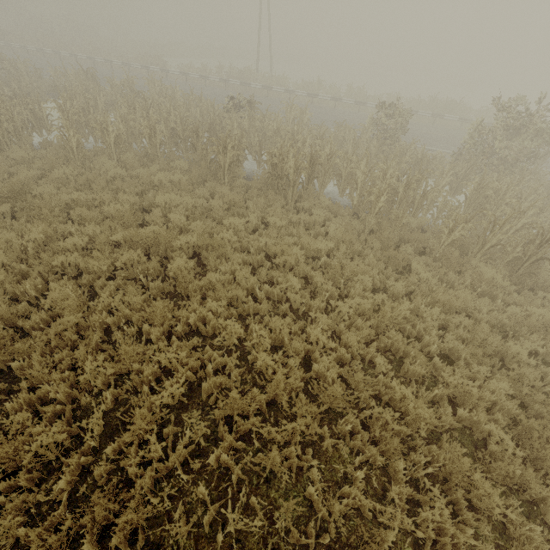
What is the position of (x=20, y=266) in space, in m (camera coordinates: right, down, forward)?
(-5.41, -0.17, 5.84)

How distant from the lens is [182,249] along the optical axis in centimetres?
688

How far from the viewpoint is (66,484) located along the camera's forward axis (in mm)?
3402

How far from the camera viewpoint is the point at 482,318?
20.2ft

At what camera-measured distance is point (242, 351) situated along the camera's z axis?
5.22 metres

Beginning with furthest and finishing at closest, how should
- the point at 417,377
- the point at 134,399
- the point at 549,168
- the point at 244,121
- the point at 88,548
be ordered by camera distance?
the point at 549,168 > the point at 244,121 > the point at 417,377 > the point at 134,399 > the point at 88,548

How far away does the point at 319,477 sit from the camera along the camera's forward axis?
12.0 ft

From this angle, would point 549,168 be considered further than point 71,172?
Yes

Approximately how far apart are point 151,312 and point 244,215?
4.47 metres

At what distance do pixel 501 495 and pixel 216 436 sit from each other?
4160mm

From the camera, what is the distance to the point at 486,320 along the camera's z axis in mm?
6387

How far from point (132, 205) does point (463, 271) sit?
9934mm

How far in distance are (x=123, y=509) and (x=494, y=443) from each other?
17.0 feet

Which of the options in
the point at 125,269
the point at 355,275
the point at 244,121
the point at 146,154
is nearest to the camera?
the point at 125,269

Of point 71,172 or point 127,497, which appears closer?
point 127,497

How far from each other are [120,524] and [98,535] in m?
0.46

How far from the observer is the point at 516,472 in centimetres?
398

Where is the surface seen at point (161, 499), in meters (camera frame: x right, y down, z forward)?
(-1.44, 2.86, 3.51)

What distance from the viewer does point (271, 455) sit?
357 centimetres

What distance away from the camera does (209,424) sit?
12.9ft

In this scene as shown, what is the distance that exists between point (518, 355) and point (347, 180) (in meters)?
7.42

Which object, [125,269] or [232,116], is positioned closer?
[125,269]
